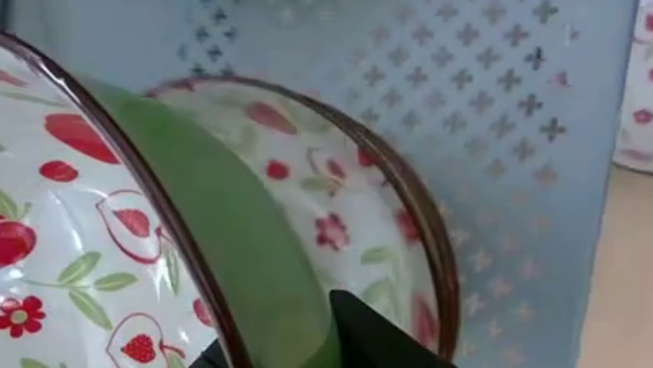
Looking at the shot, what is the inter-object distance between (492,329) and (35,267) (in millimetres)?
158

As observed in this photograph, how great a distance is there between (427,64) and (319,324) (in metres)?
0.15

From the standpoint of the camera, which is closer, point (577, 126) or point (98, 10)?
point (577, 126)

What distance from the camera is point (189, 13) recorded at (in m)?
0.24

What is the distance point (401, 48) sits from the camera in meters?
0.21

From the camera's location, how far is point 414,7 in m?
0.21

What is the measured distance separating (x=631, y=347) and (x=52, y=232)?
320 mm

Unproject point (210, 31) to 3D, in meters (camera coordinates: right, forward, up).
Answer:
(-0.052, 0.238, 0.068)

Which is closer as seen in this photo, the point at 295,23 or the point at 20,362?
the point at 20,362

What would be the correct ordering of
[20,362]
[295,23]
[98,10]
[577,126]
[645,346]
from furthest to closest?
[645,346] > [98,10] > [295,23] > [577,126] > [20,362]

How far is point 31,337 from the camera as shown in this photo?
0.15 m

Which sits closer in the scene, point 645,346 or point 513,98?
point 513,98

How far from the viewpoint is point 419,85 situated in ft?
0.69

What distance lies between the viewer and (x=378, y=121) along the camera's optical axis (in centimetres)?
21.3

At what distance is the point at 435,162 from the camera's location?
20.6 centimetres

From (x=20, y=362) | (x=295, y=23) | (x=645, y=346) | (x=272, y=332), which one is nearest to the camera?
(x=272, y=332)

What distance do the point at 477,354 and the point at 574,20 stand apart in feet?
0.40

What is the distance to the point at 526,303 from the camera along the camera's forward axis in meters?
0.19

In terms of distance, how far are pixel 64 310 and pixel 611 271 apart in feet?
0.99

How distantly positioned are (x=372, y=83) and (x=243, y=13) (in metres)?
0.07

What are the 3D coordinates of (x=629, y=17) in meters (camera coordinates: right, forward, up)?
(0.099, 0.192, 0.054)

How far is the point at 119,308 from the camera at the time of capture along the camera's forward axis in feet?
0.49

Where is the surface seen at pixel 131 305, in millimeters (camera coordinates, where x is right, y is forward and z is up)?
(-59, 150, -36)
